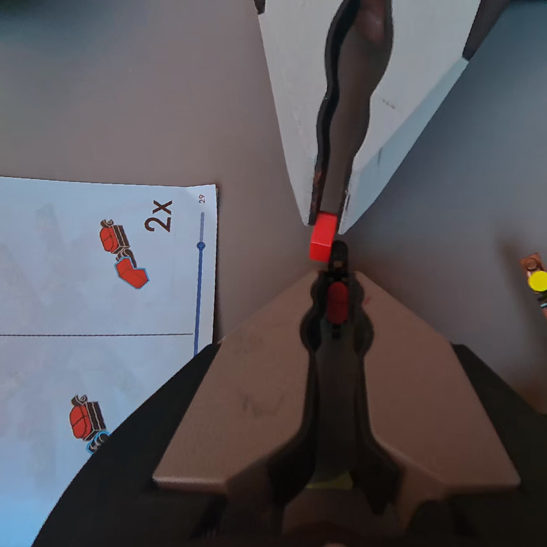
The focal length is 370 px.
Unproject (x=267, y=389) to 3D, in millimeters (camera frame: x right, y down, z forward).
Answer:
(0, 26, 82)

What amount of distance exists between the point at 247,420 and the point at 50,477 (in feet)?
0.286

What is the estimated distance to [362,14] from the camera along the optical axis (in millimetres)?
163

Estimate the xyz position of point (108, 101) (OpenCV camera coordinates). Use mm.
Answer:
(-66, -72, 182)

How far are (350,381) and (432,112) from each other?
3.88 inches

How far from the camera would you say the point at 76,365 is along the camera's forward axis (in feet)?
0.456

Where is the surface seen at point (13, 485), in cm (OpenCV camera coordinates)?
(-7.7, 6.5, 12.3)

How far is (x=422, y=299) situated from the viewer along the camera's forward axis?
0.496ft

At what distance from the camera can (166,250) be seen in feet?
0.518

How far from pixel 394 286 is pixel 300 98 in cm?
8.0

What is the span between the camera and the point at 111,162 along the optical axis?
0.172m

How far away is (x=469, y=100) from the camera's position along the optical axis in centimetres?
18.6

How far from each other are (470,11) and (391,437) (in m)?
0.114

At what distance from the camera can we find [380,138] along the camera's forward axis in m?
0.116

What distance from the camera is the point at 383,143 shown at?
116 millimetres

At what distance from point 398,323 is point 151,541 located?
71mm

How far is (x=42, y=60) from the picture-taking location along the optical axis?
0.188 metres
